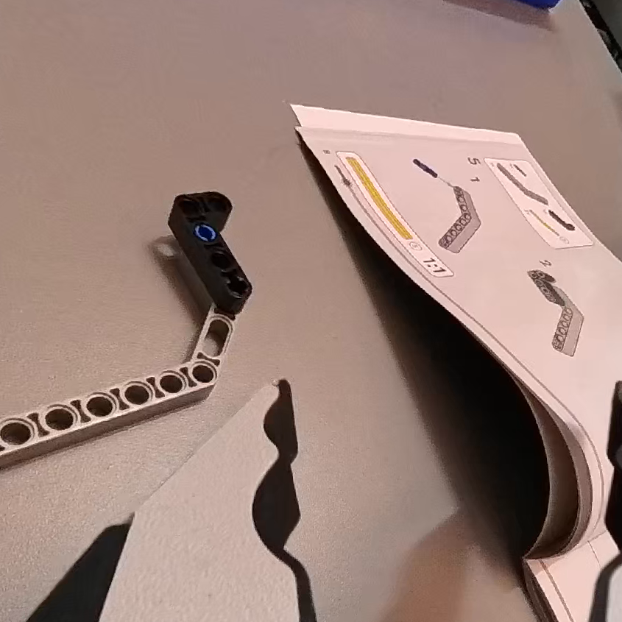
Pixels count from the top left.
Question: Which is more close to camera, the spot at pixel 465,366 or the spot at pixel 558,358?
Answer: The spot at pixel 558,358

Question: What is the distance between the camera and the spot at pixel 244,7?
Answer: Roughly 25.5 cm

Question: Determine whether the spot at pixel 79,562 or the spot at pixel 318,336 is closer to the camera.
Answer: The spot at pixel 79,562

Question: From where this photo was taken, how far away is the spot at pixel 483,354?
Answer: Roughly 20.7 cm

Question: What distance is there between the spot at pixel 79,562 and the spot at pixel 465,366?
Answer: Roughly 14.4 cm

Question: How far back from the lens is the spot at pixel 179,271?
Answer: Roughly 17.8 cm

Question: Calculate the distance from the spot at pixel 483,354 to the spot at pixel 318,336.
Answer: Roughly 6.4 cm

